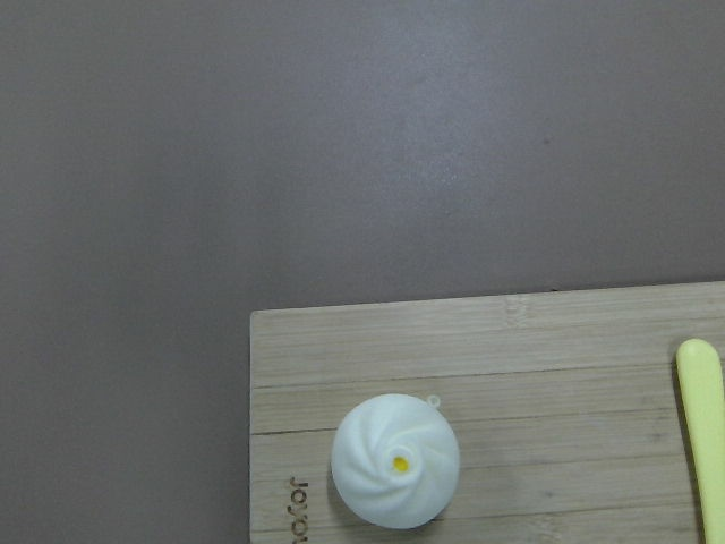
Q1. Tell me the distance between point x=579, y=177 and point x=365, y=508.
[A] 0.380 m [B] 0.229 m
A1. B

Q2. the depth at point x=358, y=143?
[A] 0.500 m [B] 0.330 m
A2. B

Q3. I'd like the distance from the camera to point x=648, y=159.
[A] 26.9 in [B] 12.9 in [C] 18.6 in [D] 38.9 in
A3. B

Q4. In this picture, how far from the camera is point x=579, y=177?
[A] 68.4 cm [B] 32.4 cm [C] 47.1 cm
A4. B

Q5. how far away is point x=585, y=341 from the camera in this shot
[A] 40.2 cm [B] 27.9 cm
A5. B

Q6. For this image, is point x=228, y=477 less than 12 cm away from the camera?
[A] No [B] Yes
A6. A

